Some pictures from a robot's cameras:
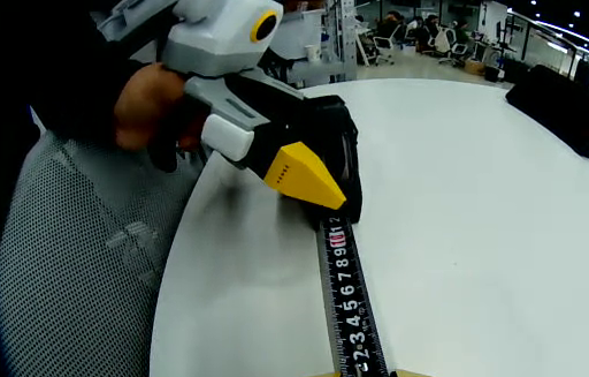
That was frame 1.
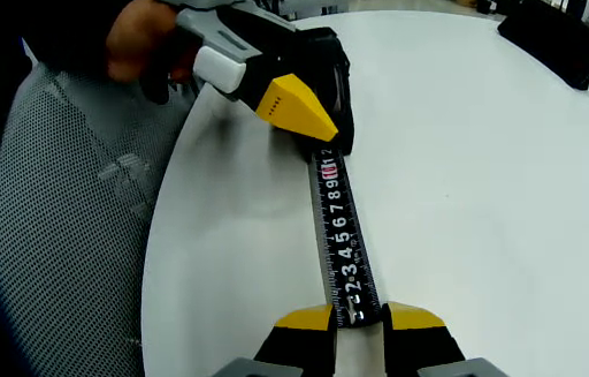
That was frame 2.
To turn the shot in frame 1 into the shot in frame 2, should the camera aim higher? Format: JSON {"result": "no"}
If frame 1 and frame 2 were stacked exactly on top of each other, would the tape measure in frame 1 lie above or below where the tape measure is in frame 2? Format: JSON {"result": "below"}
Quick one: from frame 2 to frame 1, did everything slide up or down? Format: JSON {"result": "down"}
